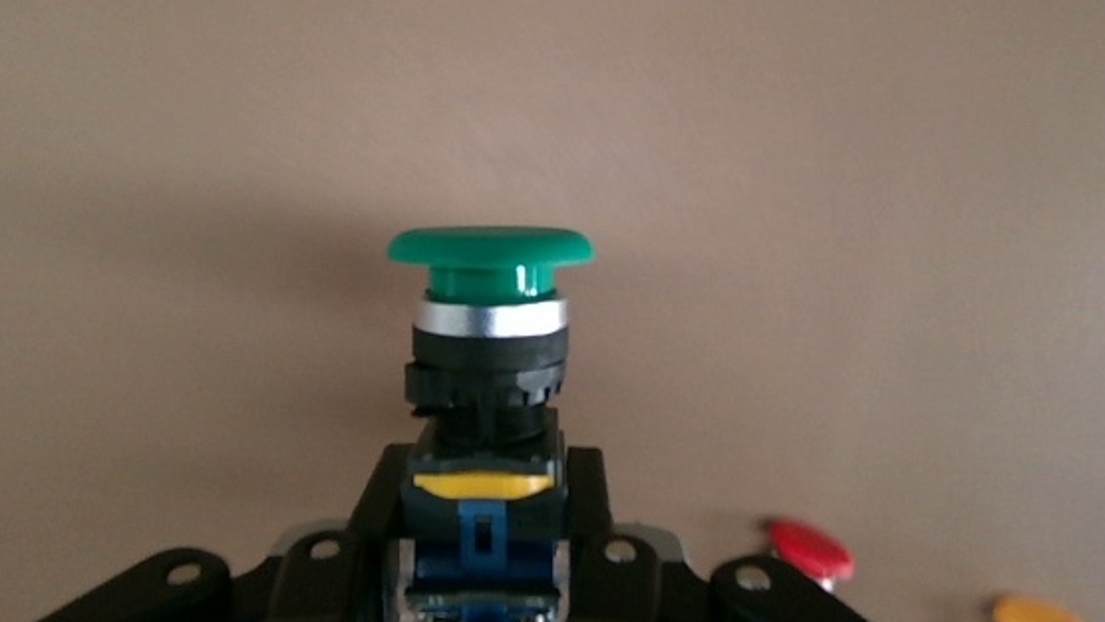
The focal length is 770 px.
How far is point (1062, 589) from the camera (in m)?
0.384
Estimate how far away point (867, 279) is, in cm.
36.7
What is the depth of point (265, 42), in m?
0.337
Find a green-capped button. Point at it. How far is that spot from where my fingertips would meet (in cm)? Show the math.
Where the fingertips would meet: at (497, 495), depth ~ 16.4 cm
Green-capped button: at (483, 263), depth ~ 13.6 cm
Forward = object depth - fingertip depth = 13.6 - 16.4 = -2.8 cm
Right of the fingertips ~ 0.0 cm
Down from the fingertips ~ -5.1 cm
Straight-line distance = sqrt(forward**2 + right**2 + down**2) = sqrt((-2.8)**2 + 0.0**2 + (-5.1)**2) = 5.8 cm
